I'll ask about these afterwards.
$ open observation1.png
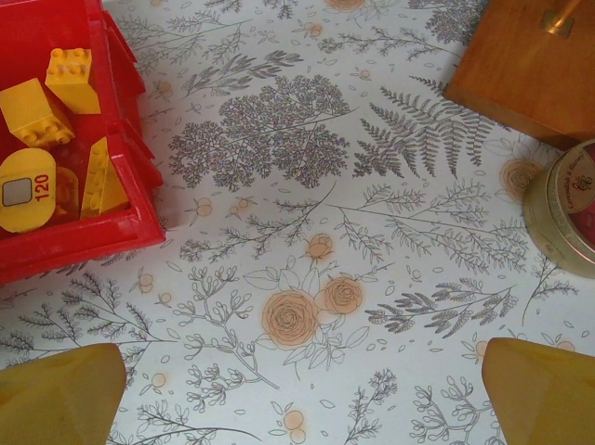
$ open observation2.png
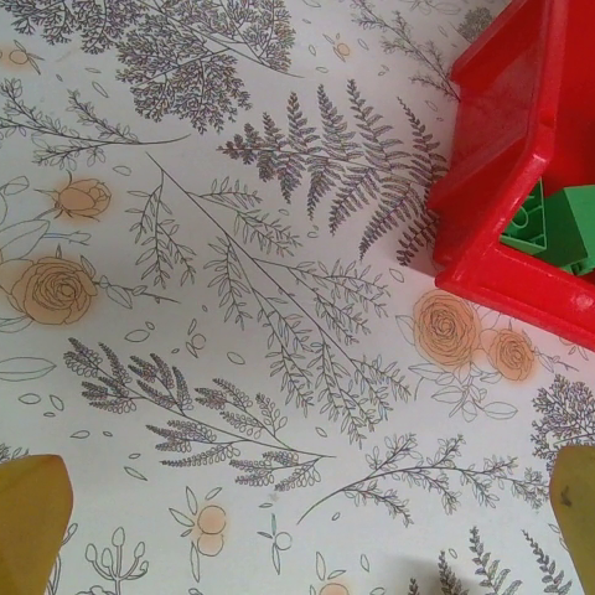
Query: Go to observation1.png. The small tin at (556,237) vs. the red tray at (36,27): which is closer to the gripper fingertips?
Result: The small tin
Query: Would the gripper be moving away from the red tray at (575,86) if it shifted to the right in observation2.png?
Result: No
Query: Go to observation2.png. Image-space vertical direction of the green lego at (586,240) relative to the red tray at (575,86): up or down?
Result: Down
